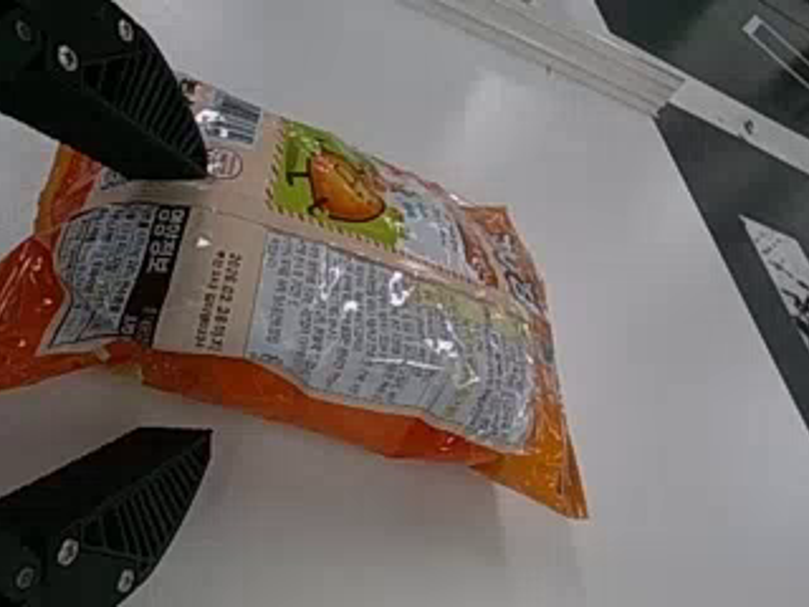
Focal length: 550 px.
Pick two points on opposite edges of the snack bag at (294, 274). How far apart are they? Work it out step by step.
Actual size ≈ 11.6 cm
Edges: (268, 418), (321, 132)
Size in the image = √((321 − 268)² + (418 − 132)²) = 291 px
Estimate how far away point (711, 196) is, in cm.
252.2
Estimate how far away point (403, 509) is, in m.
0.221
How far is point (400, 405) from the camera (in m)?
0.190
